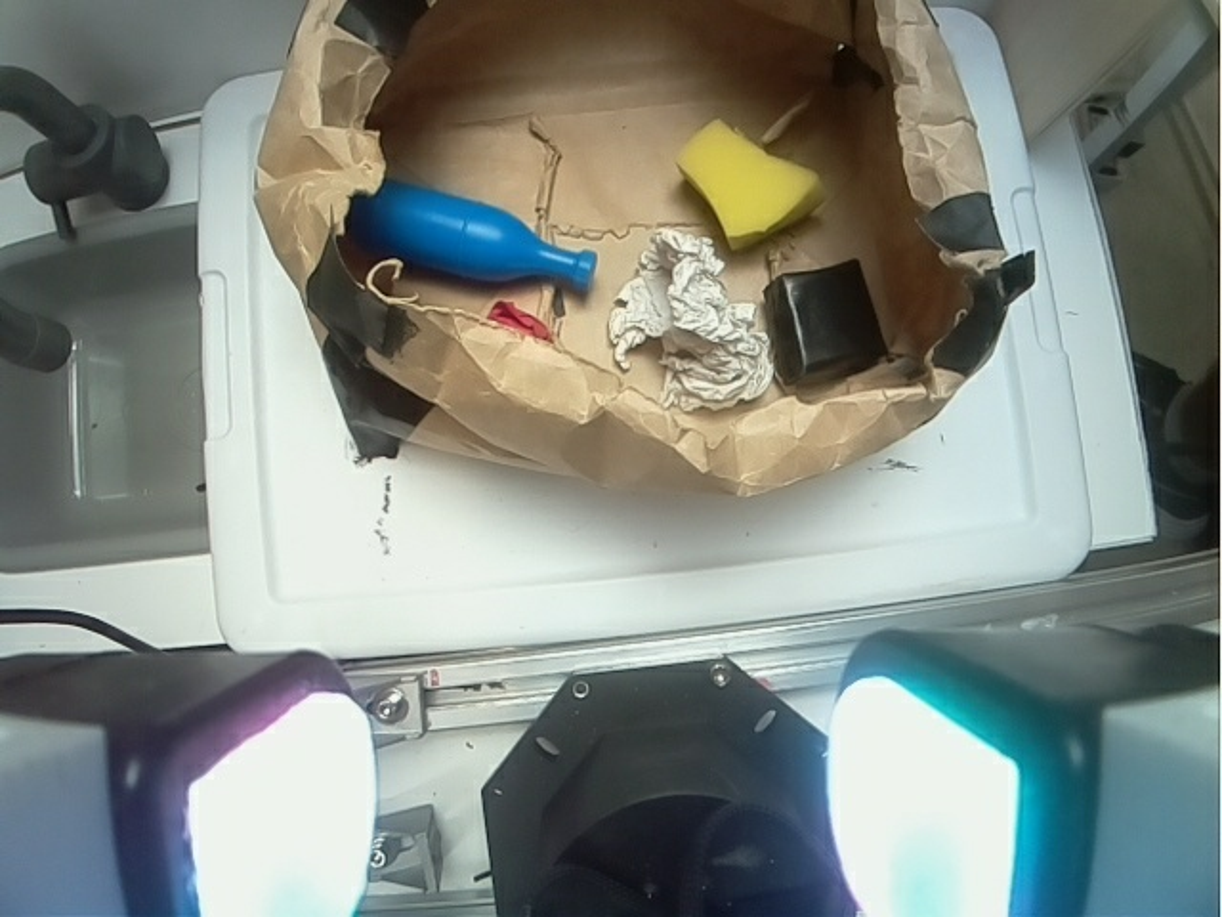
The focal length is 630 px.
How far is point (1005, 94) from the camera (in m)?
0.29
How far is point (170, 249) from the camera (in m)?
0.31
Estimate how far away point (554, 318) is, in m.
0.29
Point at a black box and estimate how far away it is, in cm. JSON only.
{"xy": [821, 321], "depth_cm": 26.7}
